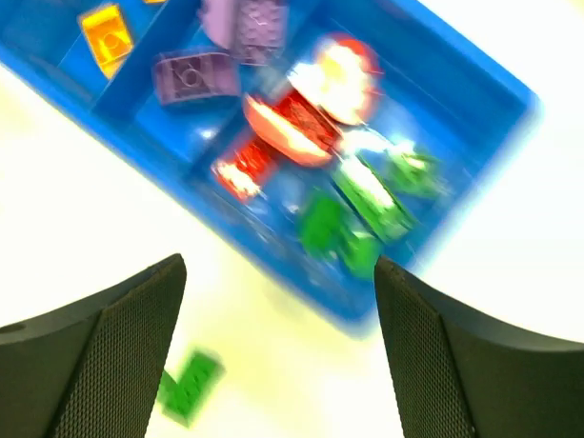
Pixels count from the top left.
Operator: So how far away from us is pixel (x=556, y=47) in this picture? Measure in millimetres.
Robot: 325
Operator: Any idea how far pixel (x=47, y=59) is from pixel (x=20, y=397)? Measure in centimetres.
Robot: 35.8
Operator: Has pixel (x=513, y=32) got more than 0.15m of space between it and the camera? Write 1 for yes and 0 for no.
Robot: 1
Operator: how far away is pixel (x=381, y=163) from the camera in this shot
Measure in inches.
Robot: 12.9
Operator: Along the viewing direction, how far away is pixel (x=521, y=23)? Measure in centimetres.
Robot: 32.5
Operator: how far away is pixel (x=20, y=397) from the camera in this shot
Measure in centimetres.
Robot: 6.1
